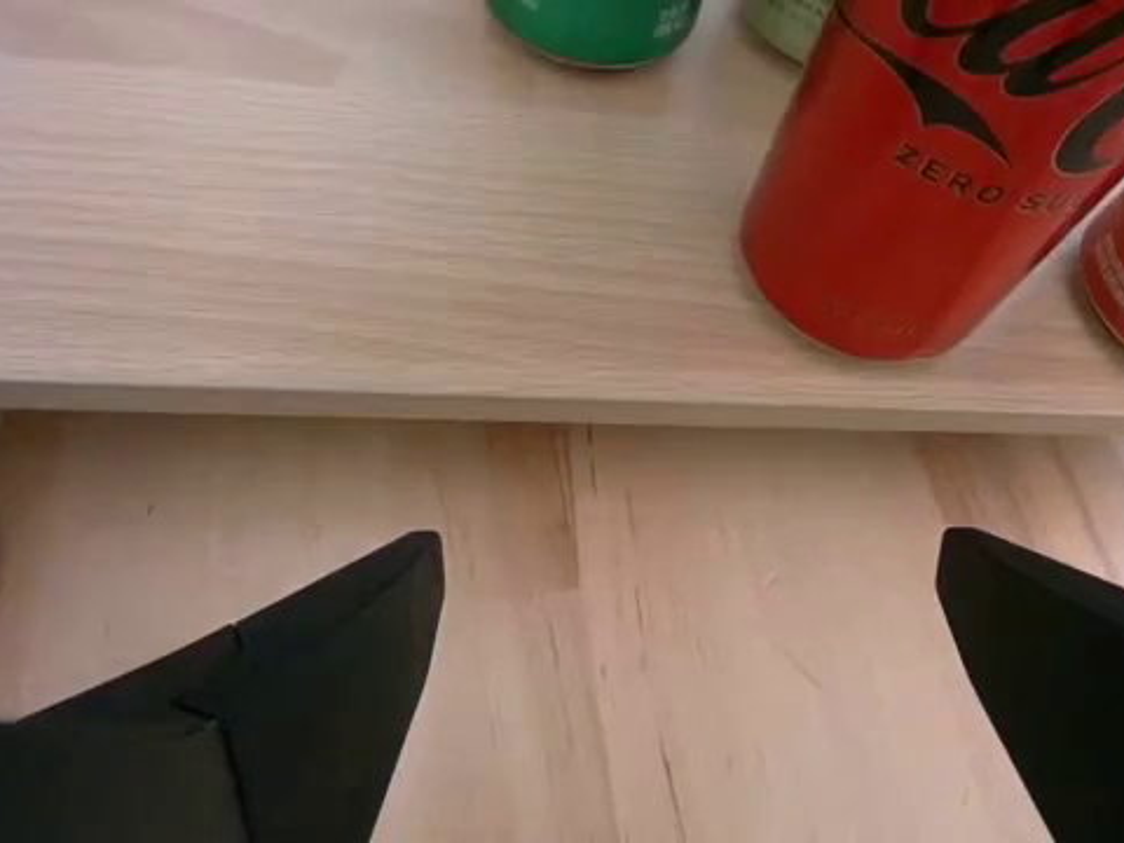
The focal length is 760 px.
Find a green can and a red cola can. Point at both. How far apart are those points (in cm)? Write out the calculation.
Green can: at (591, 33), depth: about 20.5 cm
Red cola can: at (979, 106), depth: about 12.2 cm
Offset across the image: about 8.7 cm
Depth offset = 20.5 - 12.2 = 8.3 cm
Total distance = sqrt(offset across the image^2 + depth offset^2) = sqrt(8.7^2 + 8.3^2) = 12.0 cm
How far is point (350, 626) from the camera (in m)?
0.078
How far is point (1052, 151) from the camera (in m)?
0.124
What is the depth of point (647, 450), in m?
0.216
